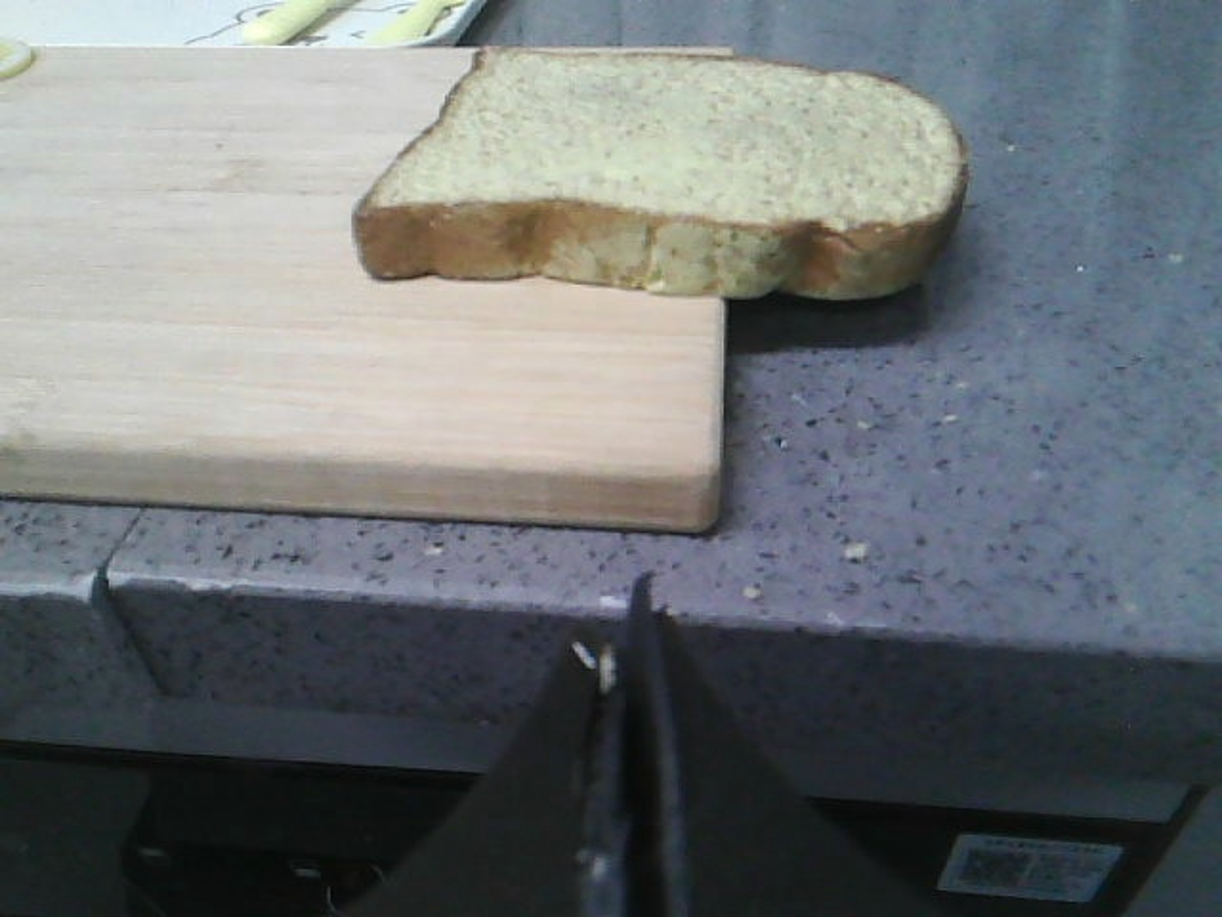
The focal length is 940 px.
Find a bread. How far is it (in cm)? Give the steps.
Position in the image: (680, 167)
Endpoints: (397, 156), (965, 189)
Span in pixels = sqrt((965 - 397)^2 + (189 - 156)^2) = 569 px
Real span ≈ 14.1 cm
Distance from the camera = focal length * real span / span in pixels = 940 * 14.1 / 569 = 23.3 cm
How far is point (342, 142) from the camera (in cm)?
29.6
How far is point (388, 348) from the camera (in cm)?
20.7
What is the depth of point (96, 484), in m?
0.189
